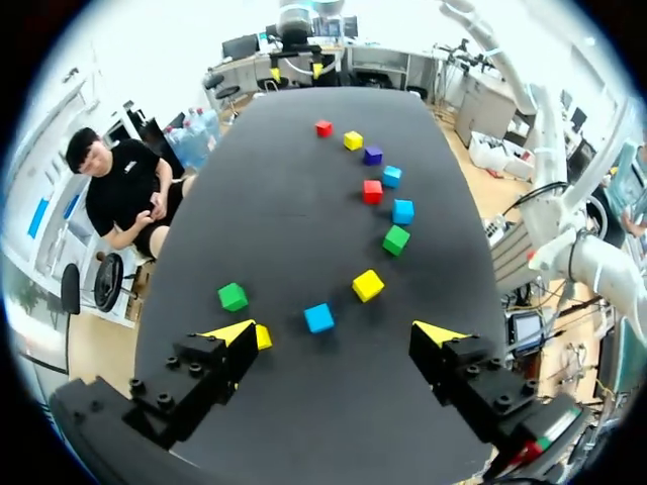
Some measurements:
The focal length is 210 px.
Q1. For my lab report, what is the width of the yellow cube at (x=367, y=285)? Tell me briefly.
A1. Approximately 3.6cm.

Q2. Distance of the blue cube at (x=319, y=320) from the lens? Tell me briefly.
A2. Maybe 26.2cm.

